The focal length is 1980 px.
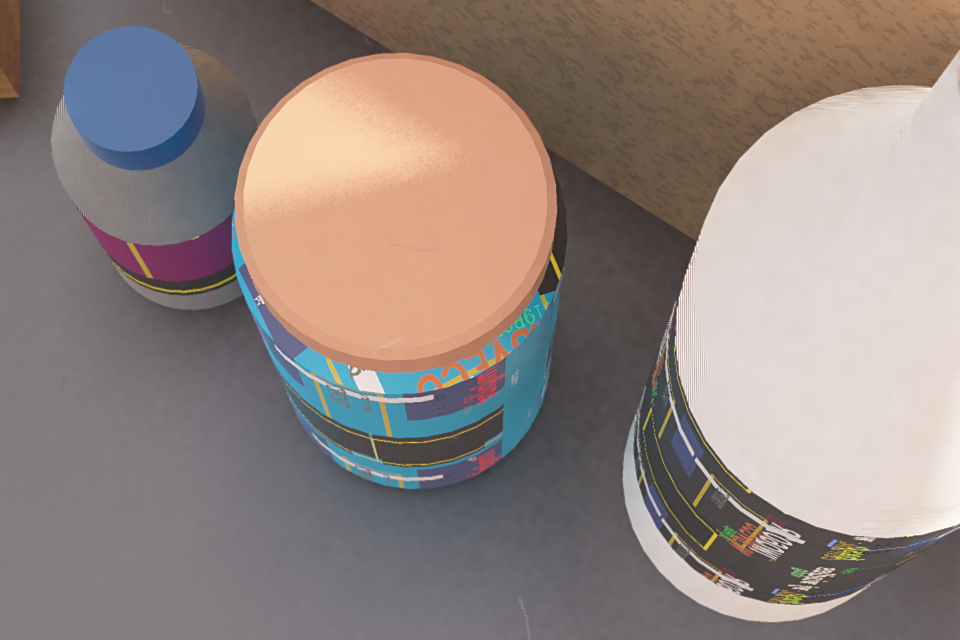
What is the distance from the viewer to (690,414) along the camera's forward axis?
377mm

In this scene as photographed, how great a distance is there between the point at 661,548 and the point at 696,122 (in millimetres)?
107

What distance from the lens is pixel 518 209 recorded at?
395mm

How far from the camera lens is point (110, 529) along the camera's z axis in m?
0.521

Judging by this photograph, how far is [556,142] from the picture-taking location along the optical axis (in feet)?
1.767

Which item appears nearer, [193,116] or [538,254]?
[538,254]

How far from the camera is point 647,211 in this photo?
54.3 cm

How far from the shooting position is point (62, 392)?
53.0 cm

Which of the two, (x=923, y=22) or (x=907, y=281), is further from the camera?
(x=923, y=22)

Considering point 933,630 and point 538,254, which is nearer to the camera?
point 538,254

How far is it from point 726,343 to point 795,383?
17mm

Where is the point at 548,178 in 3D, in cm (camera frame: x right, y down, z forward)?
(1.4, -2.8, 39.8)

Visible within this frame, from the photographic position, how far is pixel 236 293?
53.3 cm

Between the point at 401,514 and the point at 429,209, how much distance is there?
0.146 m

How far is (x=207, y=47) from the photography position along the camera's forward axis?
1.821 feet

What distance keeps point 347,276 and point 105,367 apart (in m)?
0.160

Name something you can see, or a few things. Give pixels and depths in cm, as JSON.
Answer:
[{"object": "jar", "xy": [403, 264], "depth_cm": 39.3}]

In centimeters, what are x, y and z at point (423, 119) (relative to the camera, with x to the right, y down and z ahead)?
(-1.1, -4.1, 40.0)
